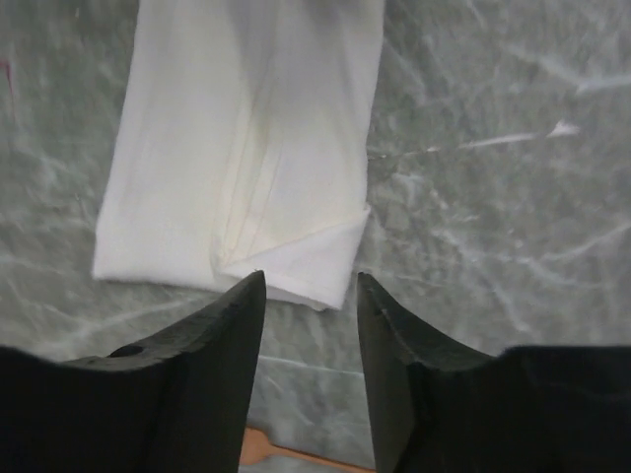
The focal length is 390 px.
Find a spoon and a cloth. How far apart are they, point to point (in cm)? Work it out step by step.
Spoon: pixel (257, 447), depth ≈ 24.5 cm
Cloth: pixel (238, 176), depth ≈ 26.5 cm
Difference in the image plane ≈ 17.6 cm
Depth difference = 26.5 − 24.5 = 2.0 cm
Distance = √(difference in the image plane² + depth difference²) = √(17.6² + 2.0²) = 17.7 cm
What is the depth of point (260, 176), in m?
0.266
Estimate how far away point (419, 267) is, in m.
0.277
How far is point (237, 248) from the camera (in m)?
0.256
